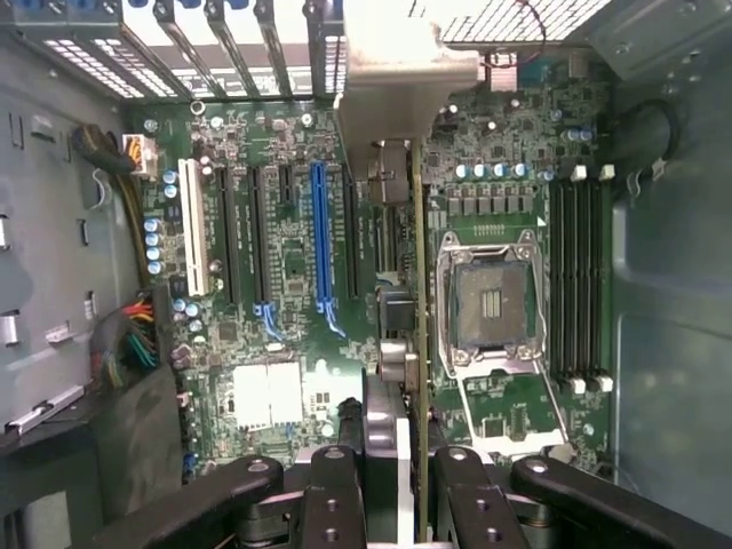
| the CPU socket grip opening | 7.5 cm |
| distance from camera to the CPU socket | 31.6 cm |
